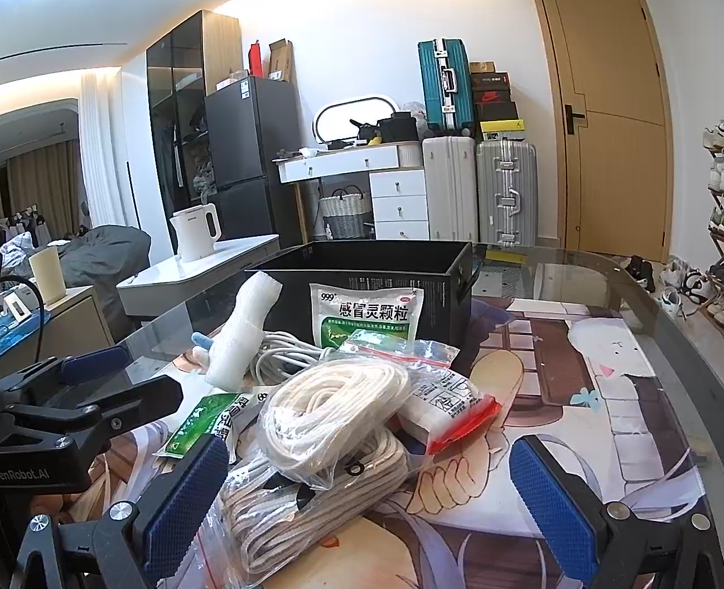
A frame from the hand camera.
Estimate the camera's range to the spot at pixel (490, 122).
173.5 cm
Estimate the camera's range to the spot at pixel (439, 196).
192.1 cm
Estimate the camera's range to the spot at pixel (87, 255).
145.3 cm
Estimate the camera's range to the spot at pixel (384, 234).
216.8 cm
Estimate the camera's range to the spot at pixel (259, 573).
10.2 cm
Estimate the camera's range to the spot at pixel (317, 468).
12.4 cm
